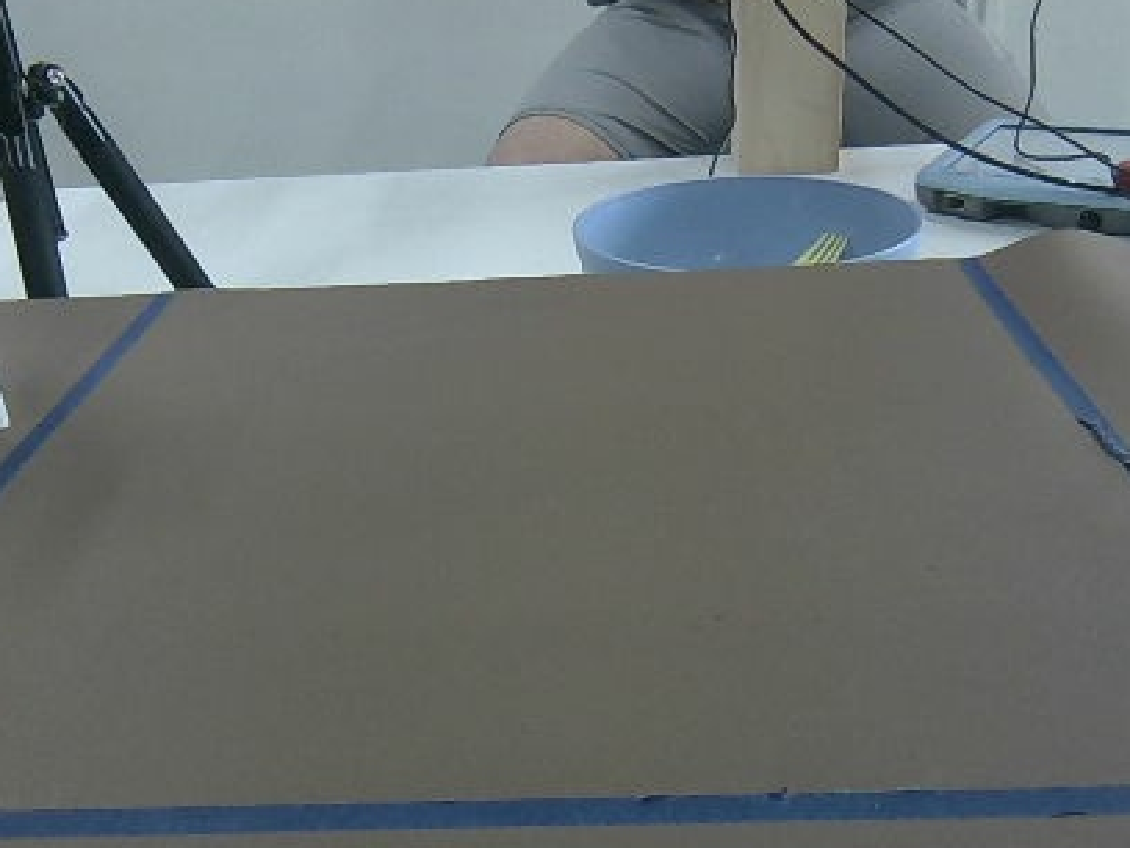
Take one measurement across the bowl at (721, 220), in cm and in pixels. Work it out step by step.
Physical span ≈ 19.8 cm
Opposite edges: (574, 229), (919, 214)
Apparent span = √((919 - 574)² + (229 - 214)²) = 345 px
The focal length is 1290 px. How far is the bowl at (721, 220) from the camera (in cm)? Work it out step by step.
Depth = focal length · physical span / apparent span = 1290 · 19.8 / 345 = 74.0 cm
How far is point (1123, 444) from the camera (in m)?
0.449
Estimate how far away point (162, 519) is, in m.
0.443
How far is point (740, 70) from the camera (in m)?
1.146
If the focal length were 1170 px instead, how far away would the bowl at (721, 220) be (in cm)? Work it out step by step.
Depth = focal length · physical span / apparent span = 1170 · 19.8 / 345 = 67.1 cm
